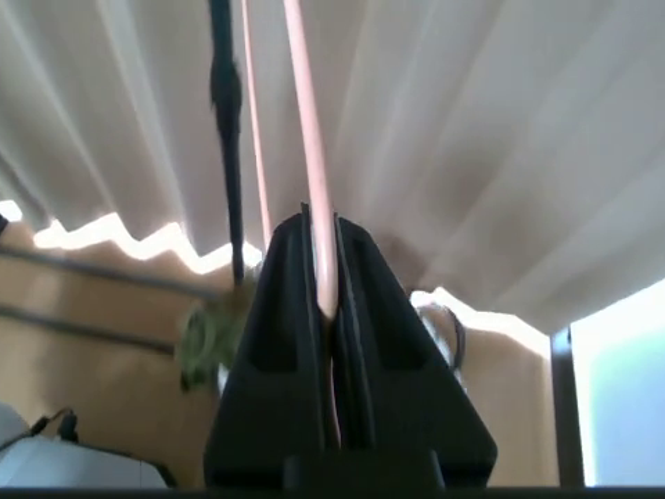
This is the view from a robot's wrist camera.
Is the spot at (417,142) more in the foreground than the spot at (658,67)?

no

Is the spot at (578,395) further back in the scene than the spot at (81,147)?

yes

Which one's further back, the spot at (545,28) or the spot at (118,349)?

the spot at (118,349)

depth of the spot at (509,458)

approximately 1129 mm

